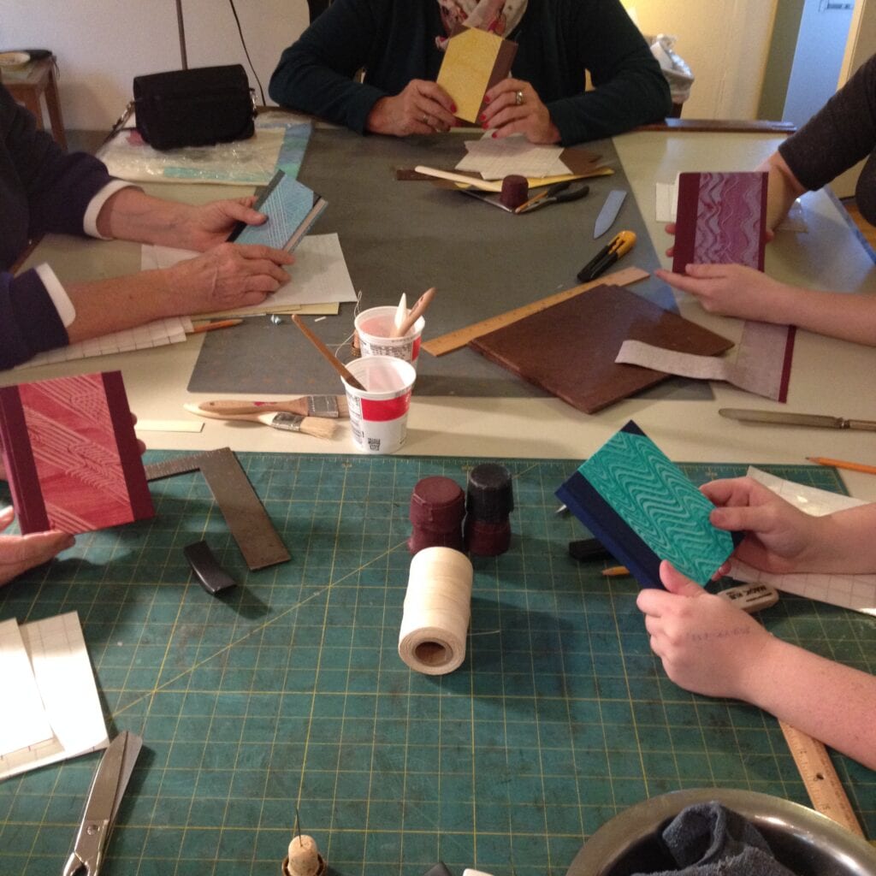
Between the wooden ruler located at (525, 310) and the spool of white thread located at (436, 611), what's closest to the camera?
the spool of white thread
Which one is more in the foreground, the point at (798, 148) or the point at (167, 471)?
the point at (167, 471)
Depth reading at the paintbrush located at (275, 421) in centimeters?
143 cm
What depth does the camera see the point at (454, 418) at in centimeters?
146 cm
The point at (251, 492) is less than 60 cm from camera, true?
no
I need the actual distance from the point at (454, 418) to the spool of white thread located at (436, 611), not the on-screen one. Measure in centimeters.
33 cm
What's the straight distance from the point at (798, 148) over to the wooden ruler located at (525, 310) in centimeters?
47 cm
